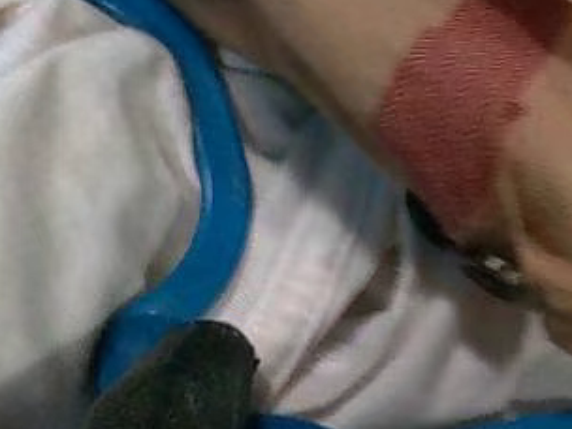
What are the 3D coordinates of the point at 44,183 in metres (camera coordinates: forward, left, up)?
(0.096, 0.028, 0.004)

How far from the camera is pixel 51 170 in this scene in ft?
0.319

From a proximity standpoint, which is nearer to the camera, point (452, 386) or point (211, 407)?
point (211, 407)

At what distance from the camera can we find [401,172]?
0.298 feet

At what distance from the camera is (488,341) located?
0.120 m

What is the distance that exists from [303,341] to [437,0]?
53 mm

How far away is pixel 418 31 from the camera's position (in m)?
0.085

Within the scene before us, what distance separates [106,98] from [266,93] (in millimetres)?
24

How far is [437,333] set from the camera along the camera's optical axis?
118 mm

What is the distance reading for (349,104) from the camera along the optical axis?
8.9 cm

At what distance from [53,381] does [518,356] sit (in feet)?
0.235

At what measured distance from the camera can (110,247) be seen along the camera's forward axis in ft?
0.333

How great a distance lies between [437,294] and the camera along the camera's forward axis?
0.118 metres

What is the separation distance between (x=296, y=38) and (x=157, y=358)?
39 millimetres

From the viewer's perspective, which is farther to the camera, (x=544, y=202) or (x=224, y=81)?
(x=224, y=81)

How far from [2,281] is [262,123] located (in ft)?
0.149

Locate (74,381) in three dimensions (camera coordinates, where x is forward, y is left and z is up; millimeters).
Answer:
(98, 26, -21)

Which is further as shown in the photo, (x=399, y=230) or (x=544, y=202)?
(x=399, y=230)

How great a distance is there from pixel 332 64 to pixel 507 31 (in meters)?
0.020

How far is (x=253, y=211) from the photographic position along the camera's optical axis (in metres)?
0.116

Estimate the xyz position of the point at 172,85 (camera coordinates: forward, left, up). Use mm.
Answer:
(113, 16, 18)
